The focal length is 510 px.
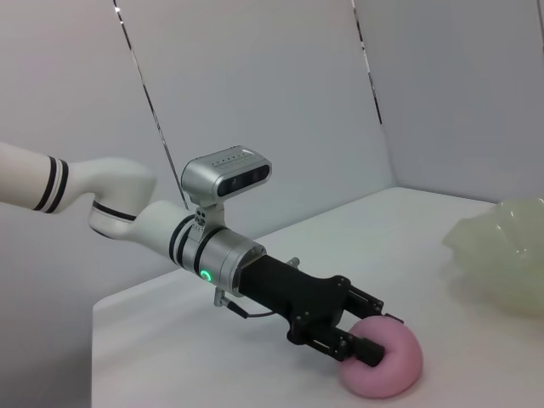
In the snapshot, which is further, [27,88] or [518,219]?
[27,88]

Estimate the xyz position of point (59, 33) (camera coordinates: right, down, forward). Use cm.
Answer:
(-33.9, -26.6, 80.7)

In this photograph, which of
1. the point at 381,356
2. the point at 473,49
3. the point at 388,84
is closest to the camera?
the point at 381,356

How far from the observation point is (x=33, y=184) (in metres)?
0.516

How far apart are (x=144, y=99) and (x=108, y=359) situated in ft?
1.410

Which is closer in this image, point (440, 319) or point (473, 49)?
point (440, 319)

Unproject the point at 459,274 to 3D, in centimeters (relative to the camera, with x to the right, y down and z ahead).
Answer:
(20.4, 7.8, 58.1)

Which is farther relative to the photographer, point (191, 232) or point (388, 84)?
point (388, 84)

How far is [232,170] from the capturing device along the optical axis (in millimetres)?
476

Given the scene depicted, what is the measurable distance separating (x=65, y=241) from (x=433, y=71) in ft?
2.120

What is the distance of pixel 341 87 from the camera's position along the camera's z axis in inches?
38.04

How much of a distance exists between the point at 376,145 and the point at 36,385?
74.4 cm

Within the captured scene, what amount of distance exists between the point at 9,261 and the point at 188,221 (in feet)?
1.489

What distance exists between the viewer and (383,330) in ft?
1.423

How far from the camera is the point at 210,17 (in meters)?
0.874

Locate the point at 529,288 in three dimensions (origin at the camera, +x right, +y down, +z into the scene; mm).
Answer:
(241, 80, 496)

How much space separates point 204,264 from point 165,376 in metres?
0.143

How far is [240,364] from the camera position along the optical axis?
53.0 cm

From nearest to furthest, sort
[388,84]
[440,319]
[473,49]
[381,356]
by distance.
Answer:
[381,356] < [440,319] < [473,49] < [388,84]

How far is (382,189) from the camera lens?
1027 millimetres

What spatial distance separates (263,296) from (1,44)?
0.608 metres

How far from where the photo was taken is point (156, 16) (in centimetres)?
84.8

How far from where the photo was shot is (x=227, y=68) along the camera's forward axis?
0.896 metres
